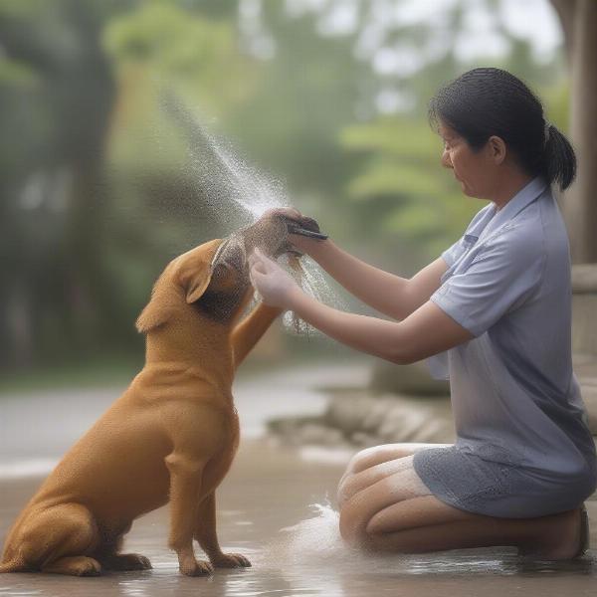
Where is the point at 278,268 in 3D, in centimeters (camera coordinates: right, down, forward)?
(-5, -7, 536)

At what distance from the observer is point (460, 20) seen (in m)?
33.1

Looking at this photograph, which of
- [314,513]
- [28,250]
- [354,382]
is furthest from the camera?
[28,250]

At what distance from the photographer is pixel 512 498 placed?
18.2 feet

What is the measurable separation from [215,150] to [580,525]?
1.26m

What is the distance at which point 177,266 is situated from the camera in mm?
5398

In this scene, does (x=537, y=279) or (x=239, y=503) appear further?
(x=239, y=503)

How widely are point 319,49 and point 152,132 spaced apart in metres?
29.0

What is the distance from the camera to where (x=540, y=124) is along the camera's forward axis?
5.60m

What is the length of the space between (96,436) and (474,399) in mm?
940

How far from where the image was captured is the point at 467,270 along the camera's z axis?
5.63 meters

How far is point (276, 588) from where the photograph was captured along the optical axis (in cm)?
504

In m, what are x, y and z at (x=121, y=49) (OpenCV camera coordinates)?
(-2.35, -3.32, 32.34)

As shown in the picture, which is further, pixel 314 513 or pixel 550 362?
pixel 314 513

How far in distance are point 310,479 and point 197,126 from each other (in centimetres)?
419

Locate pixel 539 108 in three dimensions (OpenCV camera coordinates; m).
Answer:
(0.56, -0.44, 5.59)

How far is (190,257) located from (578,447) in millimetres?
1030

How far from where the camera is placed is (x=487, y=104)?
5508mm

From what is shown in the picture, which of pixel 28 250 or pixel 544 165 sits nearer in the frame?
pixel 544 165

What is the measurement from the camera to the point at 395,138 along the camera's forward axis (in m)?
25.5

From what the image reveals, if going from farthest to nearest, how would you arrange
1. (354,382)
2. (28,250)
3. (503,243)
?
(28,250), (354,382), (503,243)

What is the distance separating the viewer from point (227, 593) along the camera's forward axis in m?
4.84

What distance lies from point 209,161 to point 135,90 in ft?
84.8
